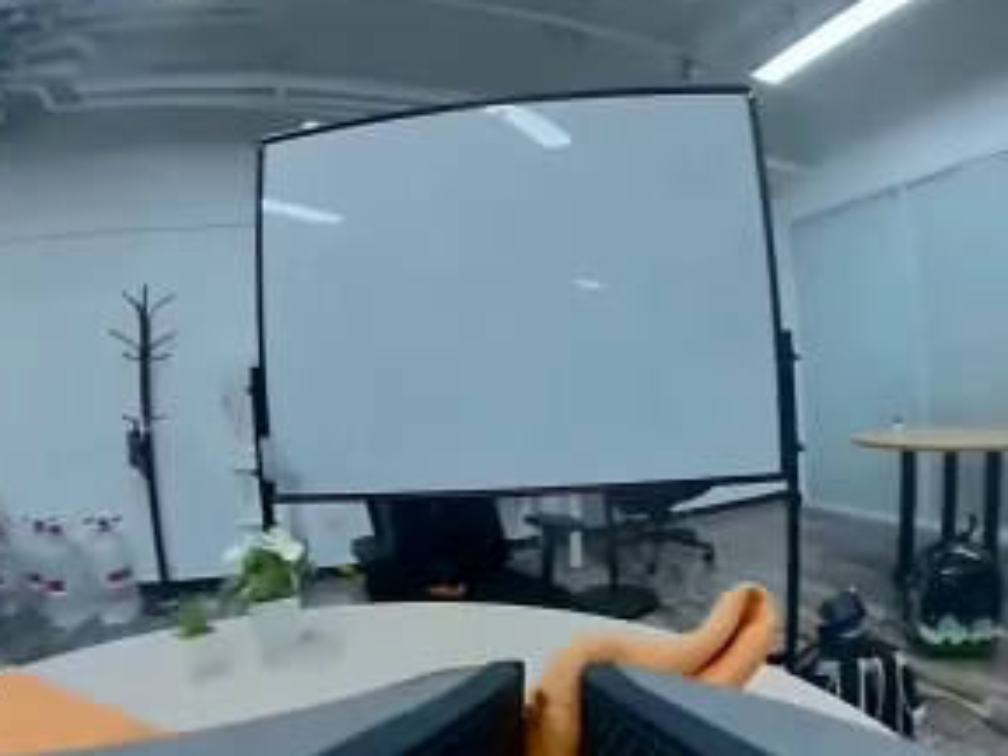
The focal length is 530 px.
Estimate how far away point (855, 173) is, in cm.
345.8
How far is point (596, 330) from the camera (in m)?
1.11
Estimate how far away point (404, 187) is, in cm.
110.7
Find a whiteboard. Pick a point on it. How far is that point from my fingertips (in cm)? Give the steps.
Where the fingertips would meet: pixel (528, 657), depth: about 10.7 cm
Whiteboard: pixel (519, 295), depth: about 110.9 cm
Forward = object depth - fingertip depth = 110.9 - 10.7 = 100.2 cm
Right of the fingertips: about -8.0 cm
Down from the fingertips: about -29.5 cm
Distance = sqrt(forward^2 + right^2 + down^2) = sqrt(100.2^2 + (-8.0)^2 + (-29.5)^2) = 104.8 cm
